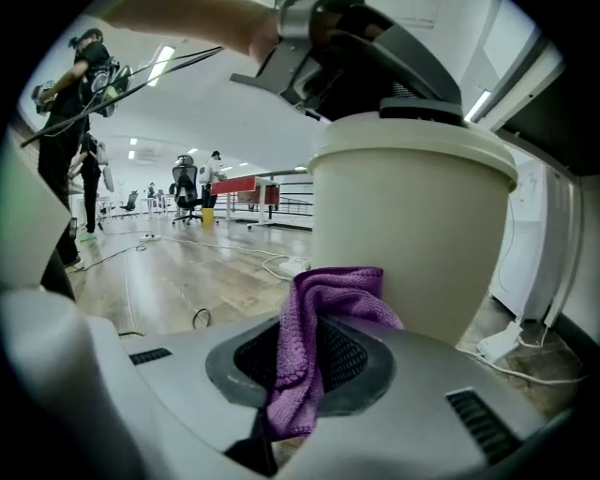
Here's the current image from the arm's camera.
Where along the depth axis is pixel <208, 226>, counting from the camera, in meters? Answer in a sentence.
Seen from the camera, pixel <208, 226> lies at a depth of 2.02 metres.
How far away does pixel <300, 270> sit from the point where this was shot, in meters? Answer in a sentence.
The camera depth at pixel <300, 270> is 0.69 metres.
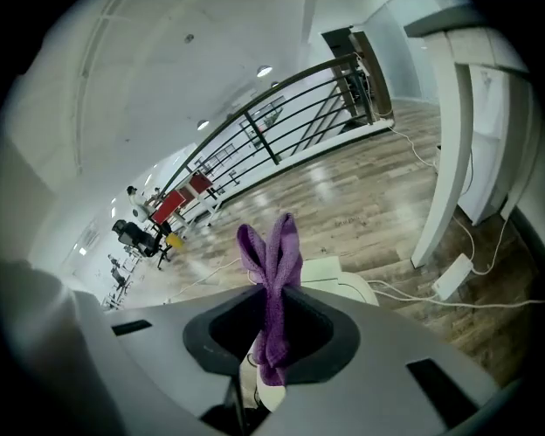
Where along the depth axis is the purple cloth near <271, 259>, counting from the camera, in meters? Answer in a sentence.
Seen from the camera, the purple cloth near <271, 259> lies at a depth of 0.11 metres.
How far away does pixel <213, 211> sit from the point where this was shot, in meters? Answer in a sentence.
The camera depth at pixel <213, 211> is 2.11 metres.
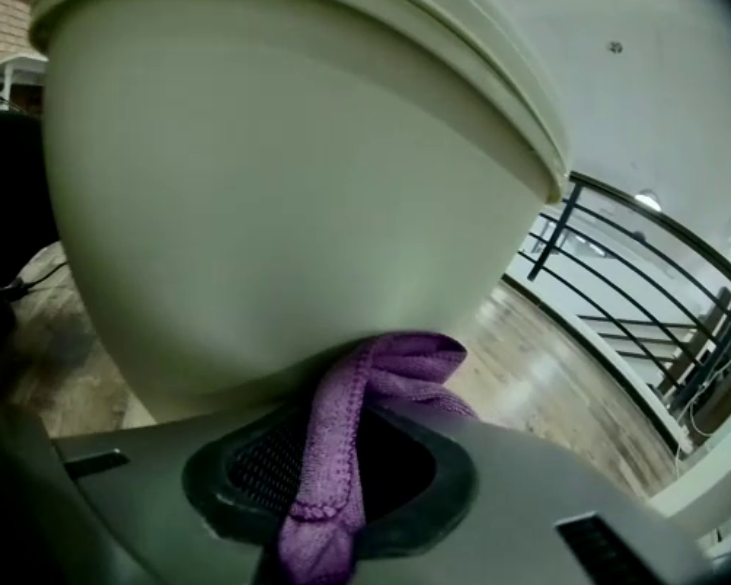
Where along the depth axis is pixel <517, 342>, counting from the camera, in meters? Answer in a sentence.
Seen from the camera, pixel <517, 342> lies at a depth of 0.79 metres.
How far away does the cloth near <337, 464> sit from the point where this was shot, in meters? Answer in a sentence.
The camera depth at the cloth near <337, 464> is 0.07 metres.
